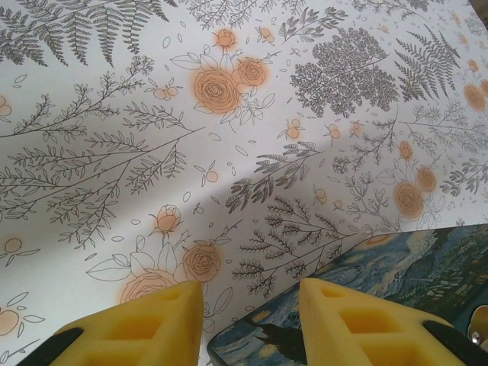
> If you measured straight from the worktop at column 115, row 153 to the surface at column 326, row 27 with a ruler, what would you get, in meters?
about 0.264 meters
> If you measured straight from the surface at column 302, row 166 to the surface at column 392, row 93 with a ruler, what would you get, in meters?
about 0.164 meters
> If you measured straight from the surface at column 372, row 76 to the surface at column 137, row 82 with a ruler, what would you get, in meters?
about 0.253 meters
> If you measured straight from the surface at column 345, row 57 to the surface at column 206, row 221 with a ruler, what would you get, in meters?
about 0.242 meters
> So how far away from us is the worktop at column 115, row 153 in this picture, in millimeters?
about 210 millimeters
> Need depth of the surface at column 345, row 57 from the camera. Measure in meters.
about 0.326 meters
